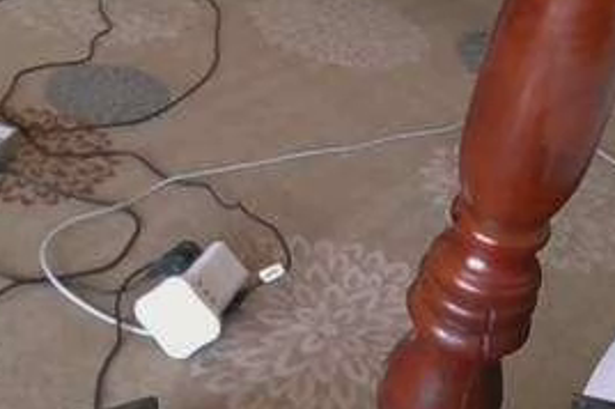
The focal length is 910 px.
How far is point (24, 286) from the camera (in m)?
1.316
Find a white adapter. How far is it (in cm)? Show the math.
Pixel: (180, 311)
Endpoints: (178, 277), (219, 332)
Apparent size = √((219 − 178)² + (332 − 277)²) = 69 px
Actual size ≈ 9.3 cm
Depth = focal length × actual size / apparent size = 910 × 9.3 / 69 = 122.7 cm
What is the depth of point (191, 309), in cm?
121.8
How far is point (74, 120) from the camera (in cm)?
169.6
